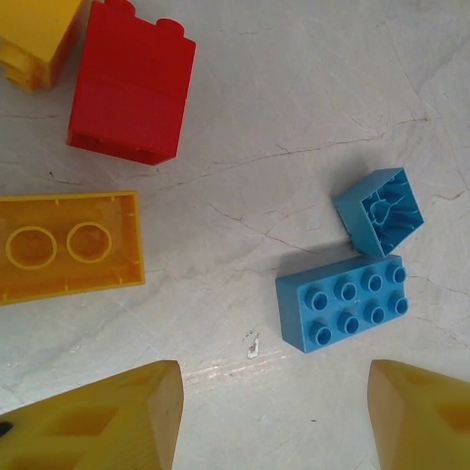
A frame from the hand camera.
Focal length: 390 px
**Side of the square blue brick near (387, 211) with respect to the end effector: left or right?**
Right.

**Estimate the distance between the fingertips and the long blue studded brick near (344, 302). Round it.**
4 in.

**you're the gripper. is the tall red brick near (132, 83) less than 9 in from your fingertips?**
Yes.

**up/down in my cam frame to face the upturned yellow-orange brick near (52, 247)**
Up.

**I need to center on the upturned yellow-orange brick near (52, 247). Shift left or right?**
Left.

